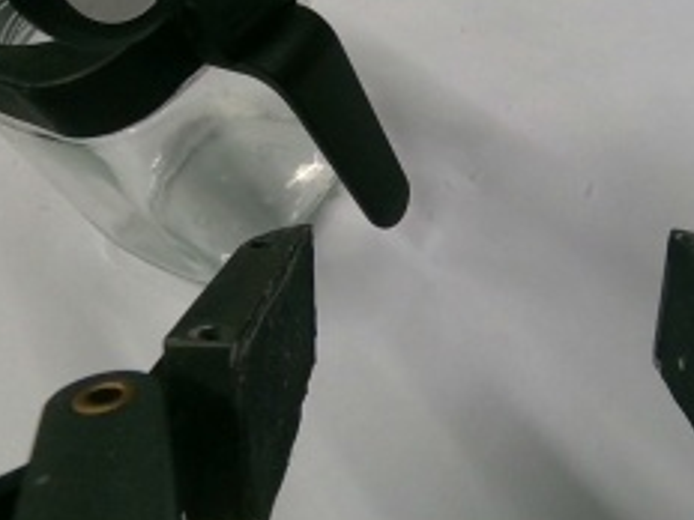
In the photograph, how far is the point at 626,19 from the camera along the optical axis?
20.9 cm

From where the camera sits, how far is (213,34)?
12.5 cm

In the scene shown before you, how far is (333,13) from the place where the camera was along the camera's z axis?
25.9 centimetres

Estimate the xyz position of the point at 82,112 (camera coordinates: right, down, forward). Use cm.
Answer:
(-5.2, -2.9, 13.3)

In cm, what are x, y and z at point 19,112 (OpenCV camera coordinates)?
(-6.8, -3.1, 14.3)

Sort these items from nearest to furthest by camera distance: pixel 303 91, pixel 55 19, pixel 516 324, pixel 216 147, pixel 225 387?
pixel 225 387, pixel 55 19, pixel 303 91, pixel 516 324, pixel 216 147

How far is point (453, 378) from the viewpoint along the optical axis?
6.28 inches

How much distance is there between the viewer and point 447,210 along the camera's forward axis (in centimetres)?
18.8

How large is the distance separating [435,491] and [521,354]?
0.038 meters

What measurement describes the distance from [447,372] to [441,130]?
84mm

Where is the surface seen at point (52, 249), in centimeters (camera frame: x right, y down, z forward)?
(-9.7, -0.4, 22.8)

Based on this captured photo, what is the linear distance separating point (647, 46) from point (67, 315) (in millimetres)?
202

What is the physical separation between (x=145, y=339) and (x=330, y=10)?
14.9 centimetres

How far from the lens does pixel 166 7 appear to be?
11.1cm

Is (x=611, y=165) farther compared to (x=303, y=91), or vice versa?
(x=611, y=165)

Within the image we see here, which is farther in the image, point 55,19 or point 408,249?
point 408,249

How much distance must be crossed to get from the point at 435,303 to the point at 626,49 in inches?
4.30

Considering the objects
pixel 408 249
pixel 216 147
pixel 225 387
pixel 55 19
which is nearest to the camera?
pixel 225 387

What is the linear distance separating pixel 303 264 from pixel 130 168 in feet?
0.462

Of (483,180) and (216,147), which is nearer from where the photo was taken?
(483,180)

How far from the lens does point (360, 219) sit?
19.6 cm

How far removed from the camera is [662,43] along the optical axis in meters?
0.198

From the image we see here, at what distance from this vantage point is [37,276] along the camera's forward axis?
223 mm
